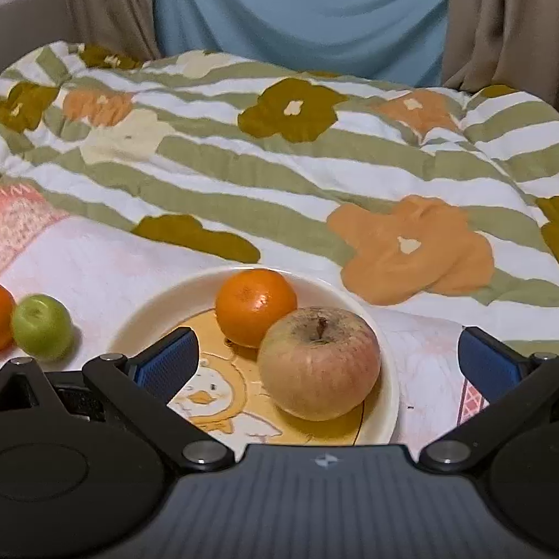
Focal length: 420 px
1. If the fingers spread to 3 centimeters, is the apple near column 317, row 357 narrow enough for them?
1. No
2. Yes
1
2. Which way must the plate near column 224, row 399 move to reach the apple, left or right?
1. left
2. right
2
